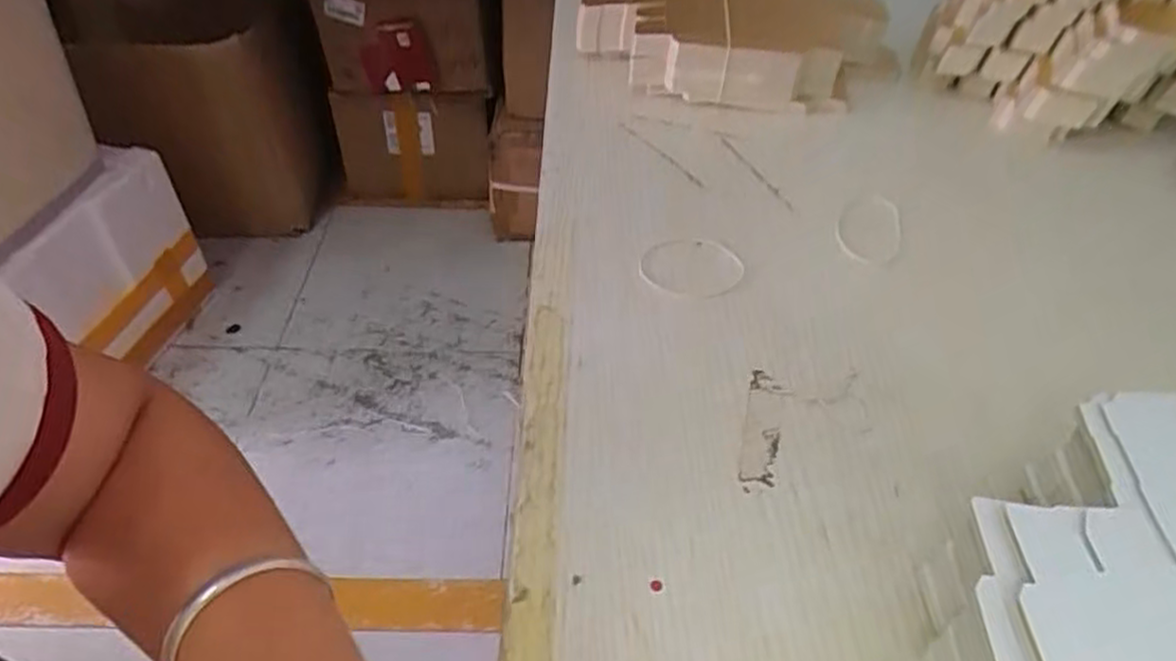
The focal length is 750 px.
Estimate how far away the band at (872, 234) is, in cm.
45.9
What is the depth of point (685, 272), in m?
0.44
